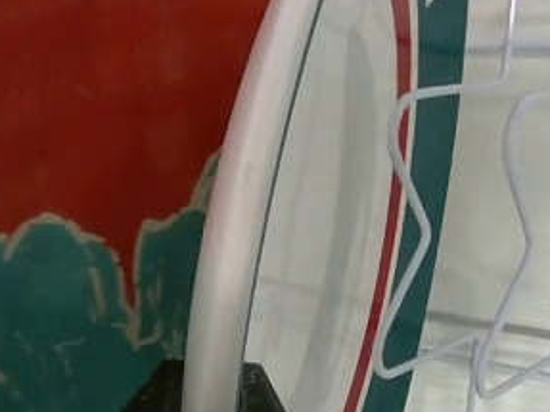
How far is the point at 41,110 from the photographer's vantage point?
126mm

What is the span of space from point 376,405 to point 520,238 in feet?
0.277

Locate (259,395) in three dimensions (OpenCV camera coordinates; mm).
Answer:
(-2, 30, 118)

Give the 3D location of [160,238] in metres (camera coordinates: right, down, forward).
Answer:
(-0.024, 0.007, 0.158)

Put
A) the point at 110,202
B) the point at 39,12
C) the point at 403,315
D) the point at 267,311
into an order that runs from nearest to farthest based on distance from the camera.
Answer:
1. the point at 39,12
2. the point at 110,202
3. the point at 267,311
4. the point at 403,315

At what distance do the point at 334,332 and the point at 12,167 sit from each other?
0.113 m

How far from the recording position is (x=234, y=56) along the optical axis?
0.535 ft

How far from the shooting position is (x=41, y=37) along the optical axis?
123mm

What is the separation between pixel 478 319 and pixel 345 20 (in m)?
0.144

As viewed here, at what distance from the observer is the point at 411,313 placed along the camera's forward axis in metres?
0.256

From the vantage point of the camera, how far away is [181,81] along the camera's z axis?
154 millimetres

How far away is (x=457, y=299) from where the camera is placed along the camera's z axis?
0.288 meters

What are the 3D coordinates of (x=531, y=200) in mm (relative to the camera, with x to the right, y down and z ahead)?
(91, -1, 271)

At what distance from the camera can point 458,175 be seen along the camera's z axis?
0.281 m

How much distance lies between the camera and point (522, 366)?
0.280 meters

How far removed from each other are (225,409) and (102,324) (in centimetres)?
5.2

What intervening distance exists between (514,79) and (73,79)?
0.182m

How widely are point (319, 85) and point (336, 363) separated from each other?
7.9cm

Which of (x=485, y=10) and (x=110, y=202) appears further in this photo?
(x=485, y=10)

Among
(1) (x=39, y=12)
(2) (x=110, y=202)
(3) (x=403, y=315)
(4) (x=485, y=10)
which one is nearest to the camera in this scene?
(1) (x=39, y=12)

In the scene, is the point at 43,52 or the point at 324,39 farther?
the point at 324,39

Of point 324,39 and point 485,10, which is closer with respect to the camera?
point 324,39

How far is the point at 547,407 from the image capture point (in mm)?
279
